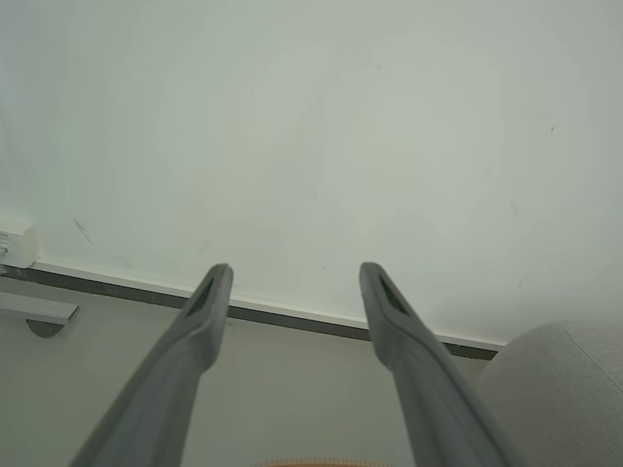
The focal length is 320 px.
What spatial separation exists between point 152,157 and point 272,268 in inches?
13.26

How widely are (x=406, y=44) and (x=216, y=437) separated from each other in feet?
2.43

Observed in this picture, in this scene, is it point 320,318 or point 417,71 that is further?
point 320,318

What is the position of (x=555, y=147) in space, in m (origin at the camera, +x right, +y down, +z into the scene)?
(0.468, -0.165, 0.630)

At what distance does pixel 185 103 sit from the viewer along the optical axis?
0.55 m

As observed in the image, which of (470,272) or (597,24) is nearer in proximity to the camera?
(597,24)

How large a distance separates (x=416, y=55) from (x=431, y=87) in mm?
59

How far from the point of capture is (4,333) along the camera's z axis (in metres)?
0.56

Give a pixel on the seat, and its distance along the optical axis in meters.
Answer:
(599, 389), 0.438 meters

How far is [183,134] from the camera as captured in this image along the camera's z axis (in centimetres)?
57.0

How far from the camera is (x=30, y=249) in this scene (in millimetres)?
621

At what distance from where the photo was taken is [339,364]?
74.3 centimetres

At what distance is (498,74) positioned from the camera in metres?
0.56

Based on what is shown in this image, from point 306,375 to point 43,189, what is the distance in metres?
0.68

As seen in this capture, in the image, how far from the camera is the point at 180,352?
70 millimetres

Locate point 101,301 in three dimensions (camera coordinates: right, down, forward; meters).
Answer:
(-0.494, 0.161, 0.696)

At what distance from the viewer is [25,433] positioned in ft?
1.41

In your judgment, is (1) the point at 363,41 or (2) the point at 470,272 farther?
(2) the point at 470,272
